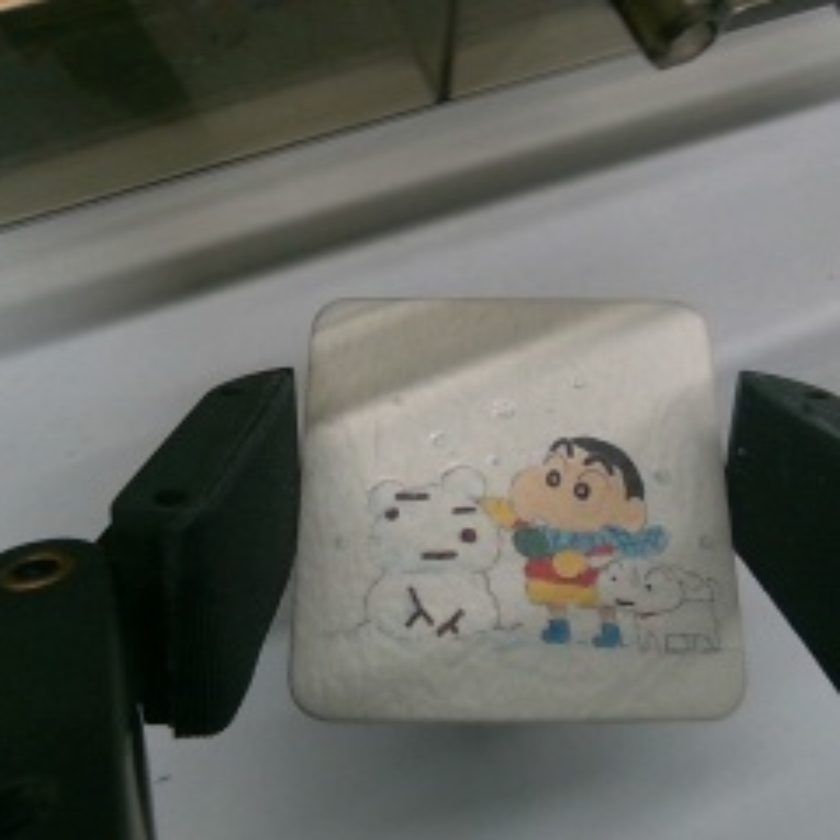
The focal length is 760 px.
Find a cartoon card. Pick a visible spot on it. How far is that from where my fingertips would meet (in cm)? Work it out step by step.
Where the fingertips would meet: at (533, 434), depth ≈ 11.2 cm
Cartoon card: at (512, 565), depth ≈ 9.3 cm
Forward = object depth - fingertip depth = 9.3 - 11.2 = -1.9 cm
Right of the fingertips ≈ -0.4 cm
Down from the fingertips ≈ 1.6 cm
Distance = √(forward² + right² + down²) = √((-1.9)² + (-0.4)² + 1.6²) = 2.5 cm
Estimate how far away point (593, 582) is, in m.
0.093
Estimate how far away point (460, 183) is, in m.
0.169
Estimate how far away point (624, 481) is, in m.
0.097
